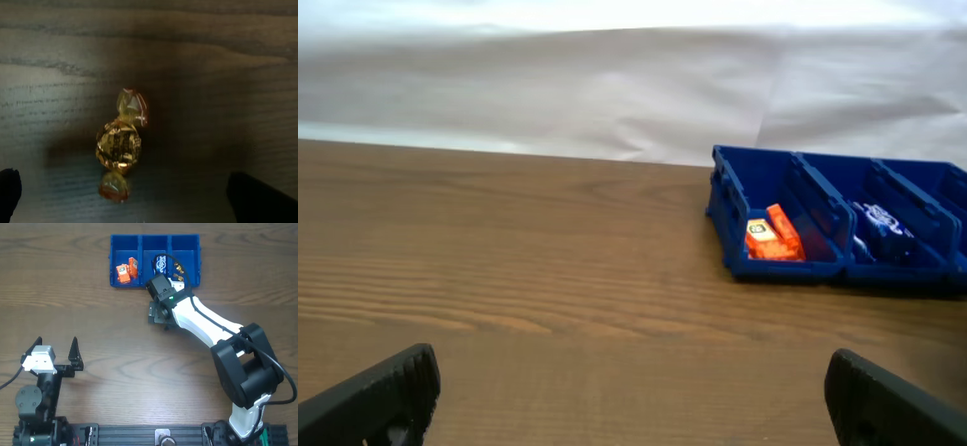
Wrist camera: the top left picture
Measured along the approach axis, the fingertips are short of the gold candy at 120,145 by 0.9 centimetres.
